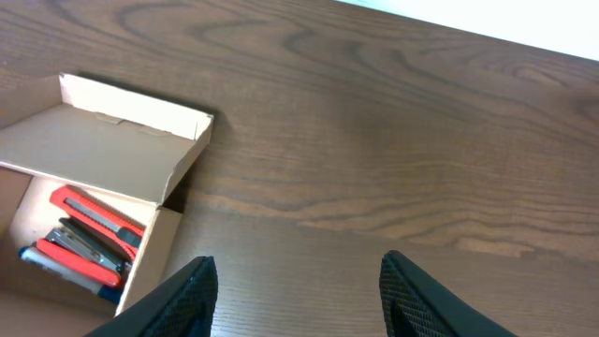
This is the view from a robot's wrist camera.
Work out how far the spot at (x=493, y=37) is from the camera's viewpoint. 500 mm.
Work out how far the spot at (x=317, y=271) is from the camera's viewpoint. 391 mm.
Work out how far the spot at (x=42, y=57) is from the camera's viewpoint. 401 mm.
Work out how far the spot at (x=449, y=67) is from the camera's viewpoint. 478 mm.
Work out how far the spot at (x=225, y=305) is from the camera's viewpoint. 369 mm.
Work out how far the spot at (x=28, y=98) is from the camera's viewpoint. 342 mm.
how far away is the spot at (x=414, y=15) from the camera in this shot 483 mm.
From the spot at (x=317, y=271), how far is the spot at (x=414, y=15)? 421 mm.
